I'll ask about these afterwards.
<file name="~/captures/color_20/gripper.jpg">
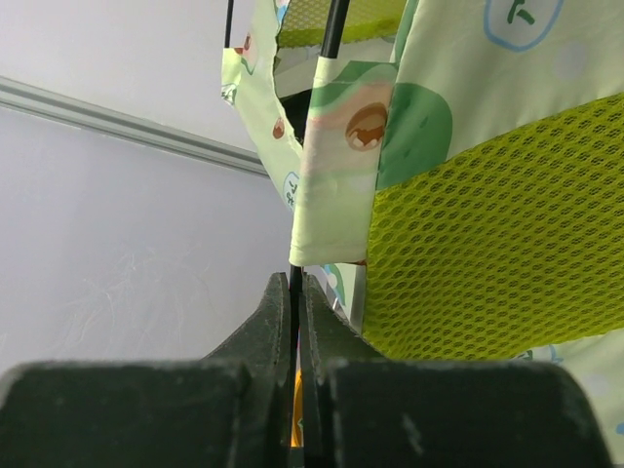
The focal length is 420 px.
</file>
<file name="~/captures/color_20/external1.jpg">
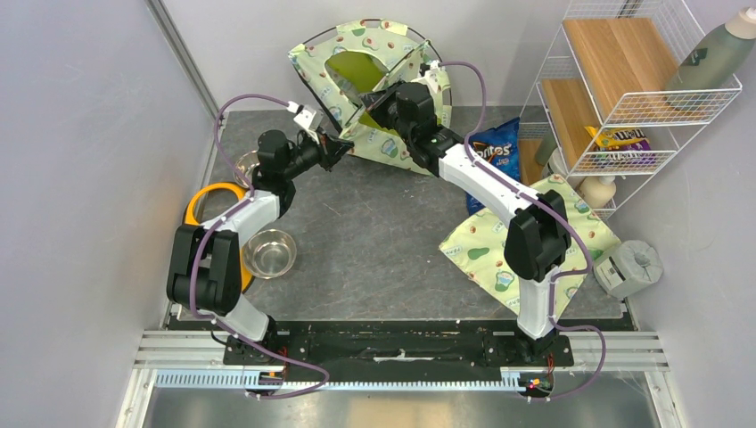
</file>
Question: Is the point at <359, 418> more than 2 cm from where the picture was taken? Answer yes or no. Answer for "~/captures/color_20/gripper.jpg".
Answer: yes

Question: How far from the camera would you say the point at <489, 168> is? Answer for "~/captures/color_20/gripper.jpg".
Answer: It's about 13.6 cm away.

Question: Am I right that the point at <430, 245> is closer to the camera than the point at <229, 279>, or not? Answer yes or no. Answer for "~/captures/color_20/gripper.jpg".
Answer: yes

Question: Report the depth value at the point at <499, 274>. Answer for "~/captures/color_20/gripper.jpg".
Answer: The point at <499, 274> sits about 15.4 cm away.

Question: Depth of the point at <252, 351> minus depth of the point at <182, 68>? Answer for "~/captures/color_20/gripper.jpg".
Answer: Something like -46.7 cm.

